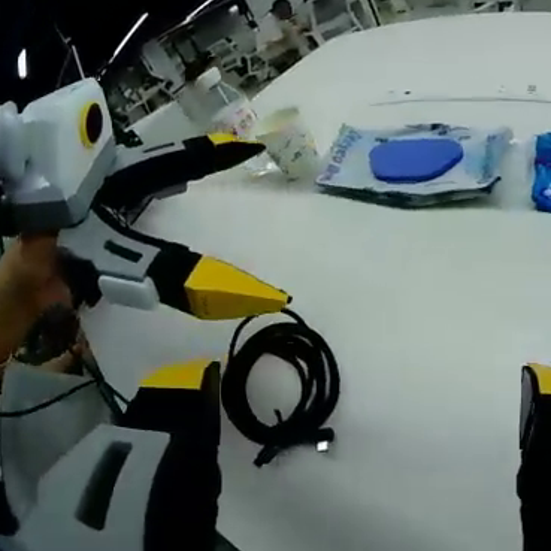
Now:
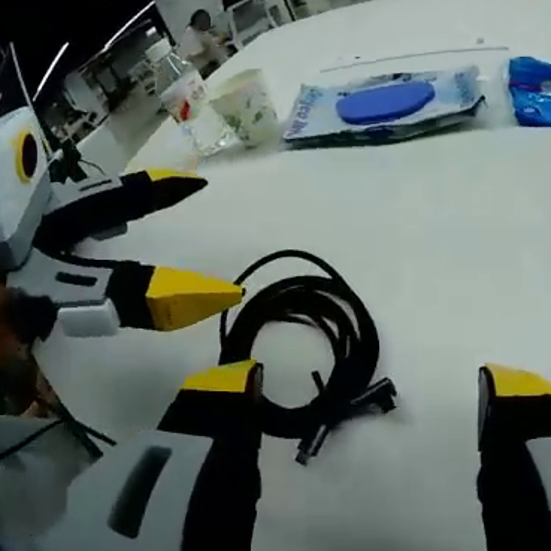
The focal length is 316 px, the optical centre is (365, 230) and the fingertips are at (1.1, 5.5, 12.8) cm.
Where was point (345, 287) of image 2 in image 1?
[320, 344]
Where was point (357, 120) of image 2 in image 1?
[383, 177]
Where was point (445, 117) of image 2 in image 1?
[460, 192]
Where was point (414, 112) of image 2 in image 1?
[436, 177]
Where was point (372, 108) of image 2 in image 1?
[399, 165]
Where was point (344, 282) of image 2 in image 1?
[318, 341]
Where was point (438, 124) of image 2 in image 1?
[453, 197]
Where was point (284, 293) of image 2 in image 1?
[277, 336]
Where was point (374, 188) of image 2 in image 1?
[378, 254]
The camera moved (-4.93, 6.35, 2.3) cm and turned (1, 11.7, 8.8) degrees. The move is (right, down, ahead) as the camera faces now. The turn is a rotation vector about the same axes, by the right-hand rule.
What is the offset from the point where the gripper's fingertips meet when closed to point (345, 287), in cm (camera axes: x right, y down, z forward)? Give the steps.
Same point in image 1: (320, 344)
Lens distortion: too large to triangulate
Depth ~ 18.2 cm
Right of the camera = (x - centre x) * depth / focal length = (345 - 365) * 18.2 / 316 = -1.2 cm
Down from the camera = (y - centre y) * depth / focal length = (287 - 230) * 18.2 / 316 = 3.3 cm
Offset = (right, down, depth) - fingertips = (-1.2, 3.3, 18.2) - (1.1, 5.5, 12.8) = (-2.3, -2.2, 5.4) cm
Would the fingertips close on that exact spot? no
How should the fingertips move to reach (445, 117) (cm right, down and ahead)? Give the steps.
Same point in image 1: (460, 192)
Lens distortion: too large to triangulate
Depth ~ 26.5 cm
Right of the camera ~ 7.2 cm
Down from the camera ~ -10.2 cm
Offset = (right, down, depth) - fingertips = (7.2, -10.2, 26.5) - (1.1, 5.5, 12.8) = (6.1, -15.7, 13.7) cm
Would the fingertips close on that exact spot? no
